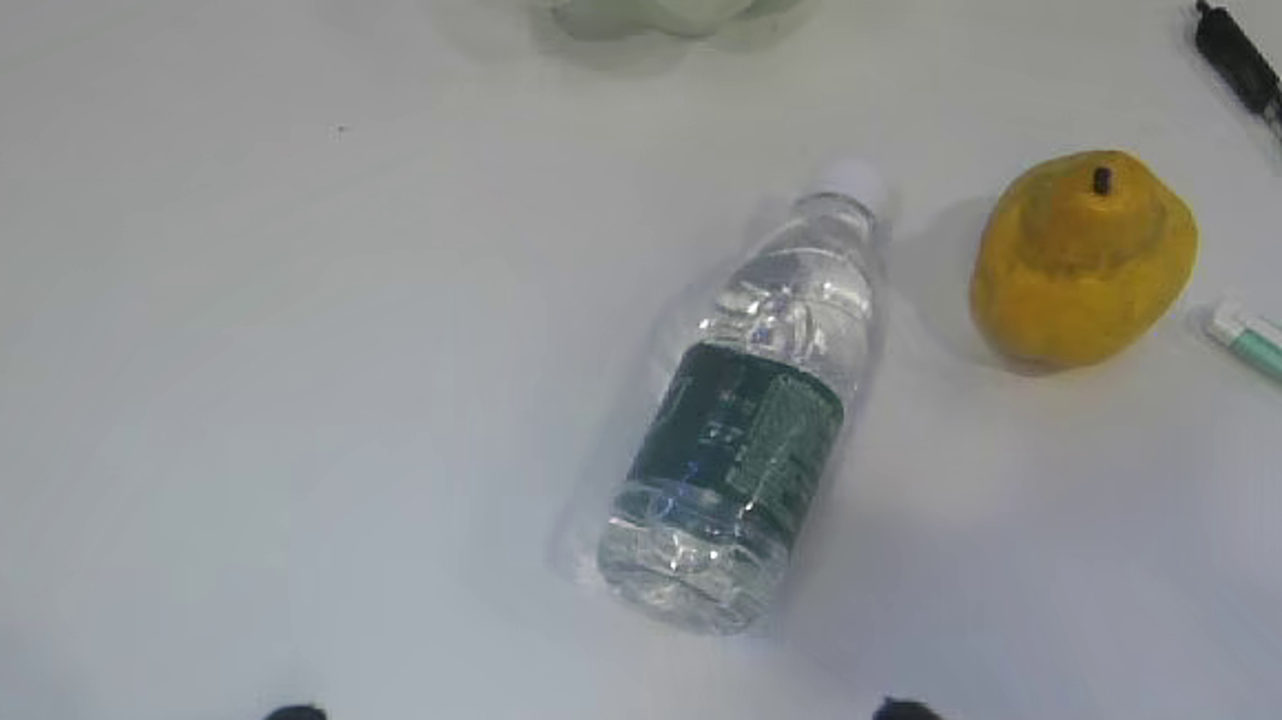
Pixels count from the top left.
In reality, the pear is 0.077 metres wide.
The image puts the bottle at a depth of 0.344 metres.
